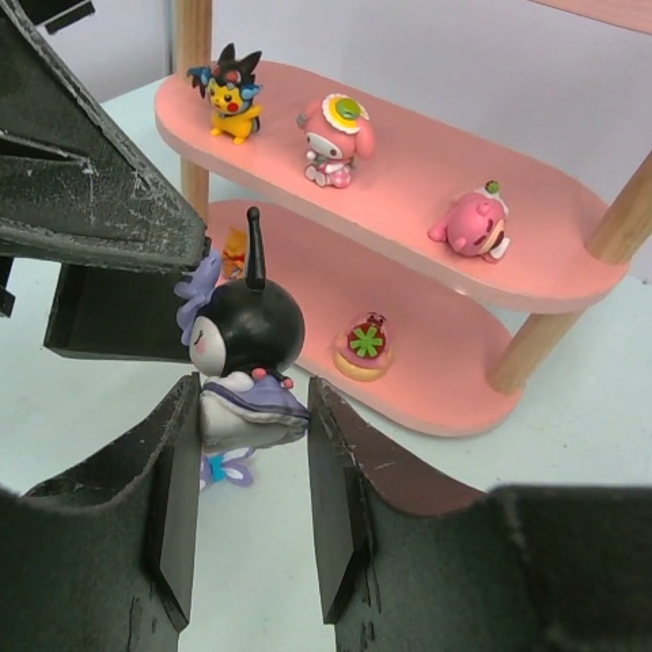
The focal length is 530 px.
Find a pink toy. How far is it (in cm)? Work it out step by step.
Location: (337, 125)
Opposite edges: (331, 95), (343, 187)
Size in pixels = sqrt((343 - 331)**2 + (187 - 95)**2) = 93 px
Real size ~ 6.3 cm
Distance = focal length * real size / size in pixels = 530 * 6.3 / 93 = 35.9 cm
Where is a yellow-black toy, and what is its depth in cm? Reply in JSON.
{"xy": [231, 88], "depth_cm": 37.1}
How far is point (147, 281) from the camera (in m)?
0.213
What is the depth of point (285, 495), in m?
0.432
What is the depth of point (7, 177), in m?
0.117
